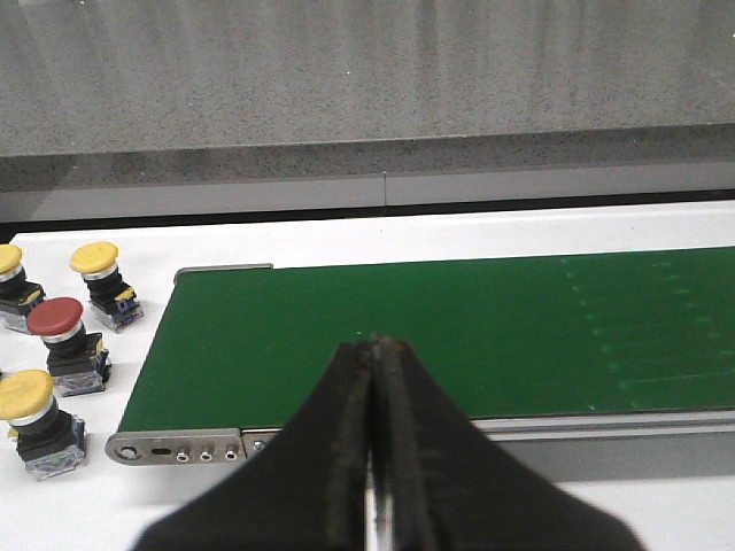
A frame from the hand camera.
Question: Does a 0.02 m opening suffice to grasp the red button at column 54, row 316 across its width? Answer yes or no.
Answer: No

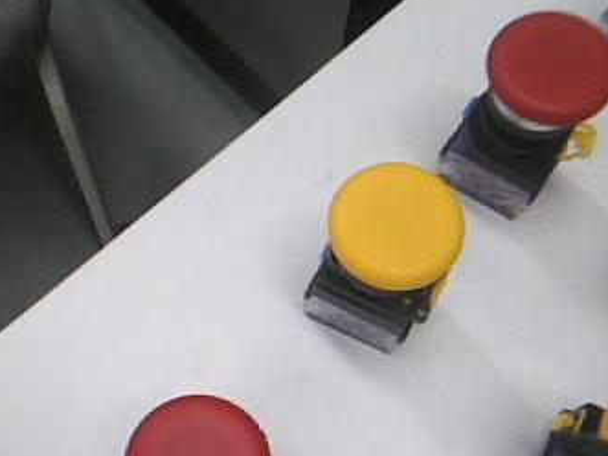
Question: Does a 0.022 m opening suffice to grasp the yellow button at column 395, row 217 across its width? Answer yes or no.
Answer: No

